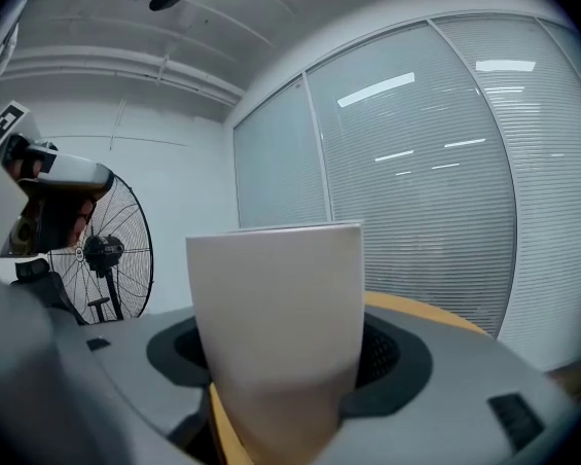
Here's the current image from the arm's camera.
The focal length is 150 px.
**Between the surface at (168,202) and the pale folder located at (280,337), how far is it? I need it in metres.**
1.84 m

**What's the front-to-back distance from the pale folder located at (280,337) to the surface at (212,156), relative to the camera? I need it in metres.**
1.65 m

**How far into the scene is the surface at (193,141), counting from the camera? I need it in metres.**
1.54 m

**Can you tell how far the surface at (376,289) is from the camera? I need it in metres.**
0.89 m

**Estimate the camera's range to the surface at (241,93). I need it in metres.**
1.45 m

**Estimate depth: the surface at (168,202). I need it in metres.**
1.34 m

